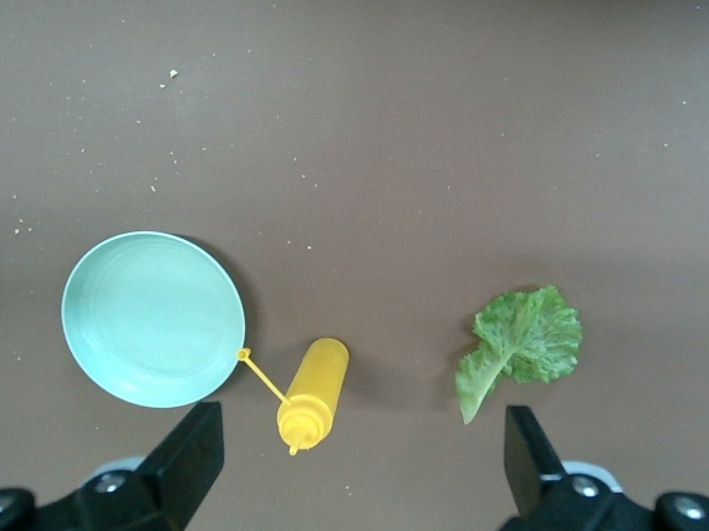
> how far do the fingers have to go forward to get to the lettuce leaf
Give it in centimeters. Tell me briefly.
About 34.9 cm.
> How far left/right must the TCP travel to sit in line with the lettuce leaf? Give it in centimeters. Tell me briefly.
Should be 15.3 cm right.
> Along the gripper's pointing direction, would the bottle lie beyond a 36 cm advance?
No
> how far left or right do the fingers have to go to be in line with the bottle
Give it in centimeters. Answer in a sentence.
I'd say 6.4 cm left.
